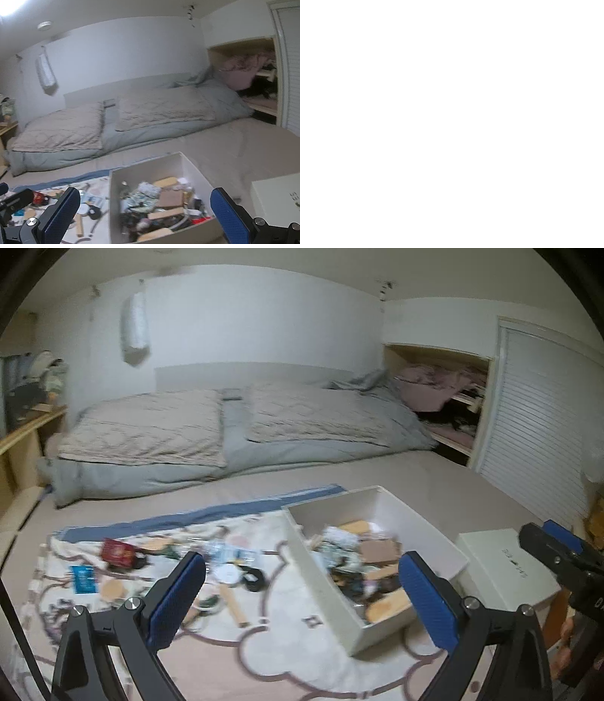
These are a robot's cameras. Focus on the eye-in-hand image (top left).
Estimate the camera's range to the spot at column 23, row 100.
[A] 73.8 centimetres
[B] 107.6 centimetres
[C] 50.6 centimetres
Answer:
[B]
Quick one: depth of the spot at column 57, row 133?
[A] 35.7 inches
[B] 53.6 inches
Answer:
[A]
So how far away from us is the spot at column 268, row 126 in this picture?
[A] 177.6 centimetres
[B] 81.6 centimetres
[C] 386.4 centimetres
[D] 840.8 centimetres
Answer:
[B]
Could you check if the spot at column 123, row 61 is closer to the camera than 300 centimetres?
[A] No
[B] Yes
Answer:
[B]
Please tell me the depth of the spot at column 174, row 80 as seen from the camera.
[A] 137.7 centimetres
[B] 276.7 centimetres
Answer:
[A]
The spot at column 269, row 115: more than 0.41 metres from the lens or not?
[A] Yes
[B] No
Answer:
[A]
